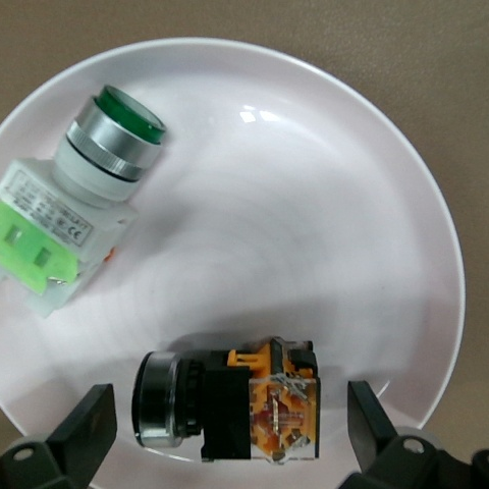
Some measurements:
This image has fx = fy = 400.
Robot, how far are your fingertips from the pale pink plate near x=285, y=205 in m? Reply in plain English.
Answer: The distance from the fingertips to the pale pink plate is 0.080m.
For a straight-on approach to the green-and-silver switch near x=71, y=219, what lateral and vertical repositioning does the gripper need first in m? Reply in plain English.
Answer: To center the green-and-silver switch near x=71, y=219 on the tool axis, the gripper moves 0.048m left and 0.072m up.
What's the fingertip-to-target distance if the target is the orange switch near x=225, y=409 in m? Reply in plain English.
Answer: Right now, the orange switch near x=225, y=409 is 0.025m from the gripper tips.
